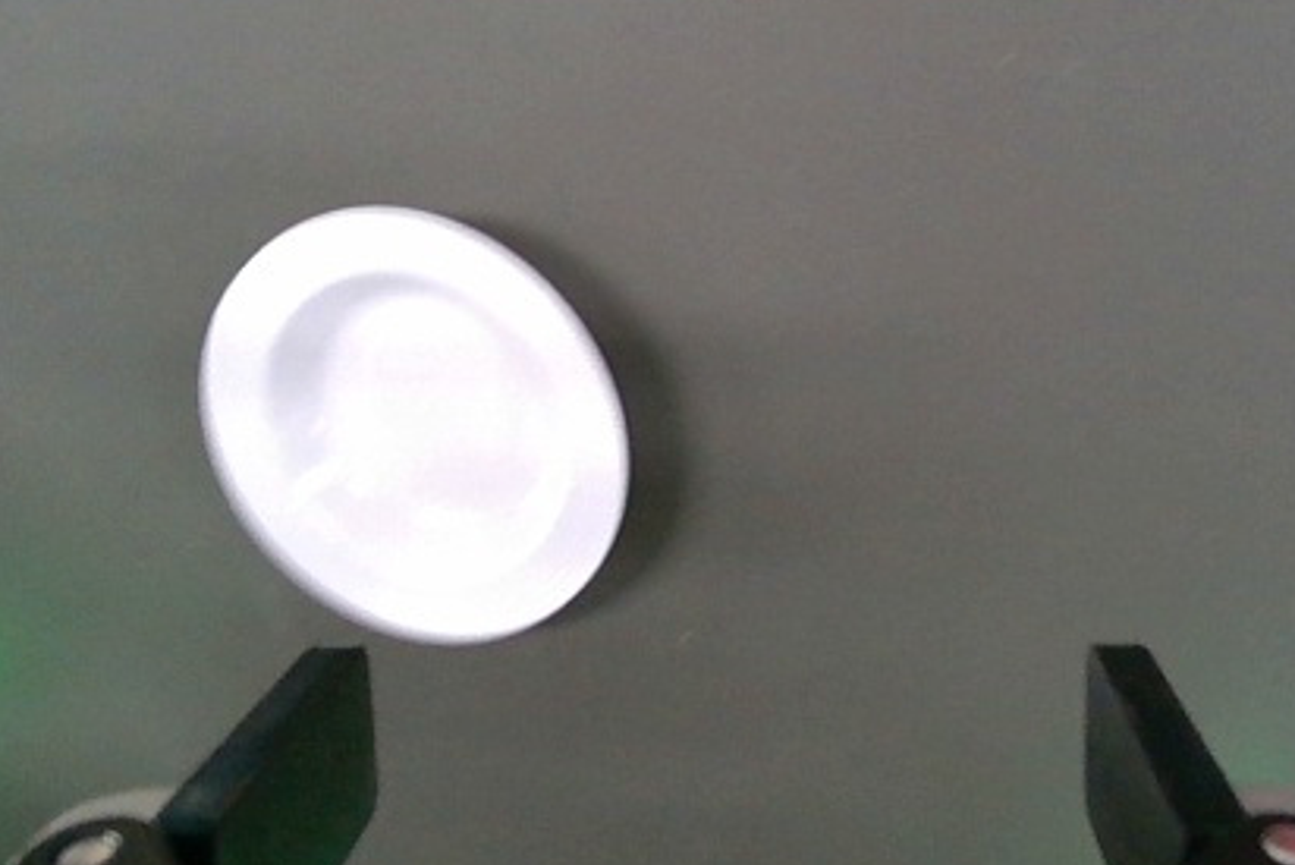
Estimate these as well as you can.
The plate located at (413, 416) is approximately two hundred twenty millimetres in width.
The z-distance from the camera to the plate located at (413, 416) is six hundred millimetres.
